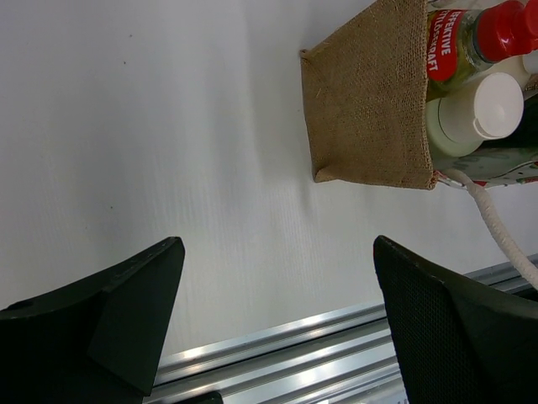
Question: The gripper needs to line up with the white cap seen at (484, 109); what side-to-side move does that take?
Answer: 5.8 in right

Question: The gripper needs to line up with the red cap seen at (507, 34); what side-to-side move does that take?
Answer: 4.9 in right

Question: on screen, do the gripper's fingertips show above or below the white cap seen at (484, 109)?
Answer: below

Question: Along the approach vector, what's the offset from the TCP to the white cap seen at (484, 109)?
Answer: 4.7 in

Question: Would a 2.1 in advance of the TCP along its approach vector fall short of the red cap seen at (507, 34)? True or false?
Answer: true

